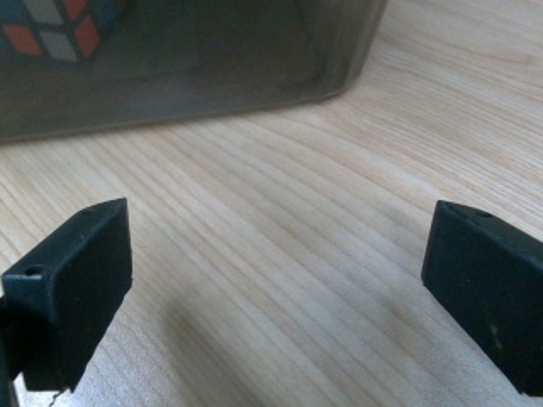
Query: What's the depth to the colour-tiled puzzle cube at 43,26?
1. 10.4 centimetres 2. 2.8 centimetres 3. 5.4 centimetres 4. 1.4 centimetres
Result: 1
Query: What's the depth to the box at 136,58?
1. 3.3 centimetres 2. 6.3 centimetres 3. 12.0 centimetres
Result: 3
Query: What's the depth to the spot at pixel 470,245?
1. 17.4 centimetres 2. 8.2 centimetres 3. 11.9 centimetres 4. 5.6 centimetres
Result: 2
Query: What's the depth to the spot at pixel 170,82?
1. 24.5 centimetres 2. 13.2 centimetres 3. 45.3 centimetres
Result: 2
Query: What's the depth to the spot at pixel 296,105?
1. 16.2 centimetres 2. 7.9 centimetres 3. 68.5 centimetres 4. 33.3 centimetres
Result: 1
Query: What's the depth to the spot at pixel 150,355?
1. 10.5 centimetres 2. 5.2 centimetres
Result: 1
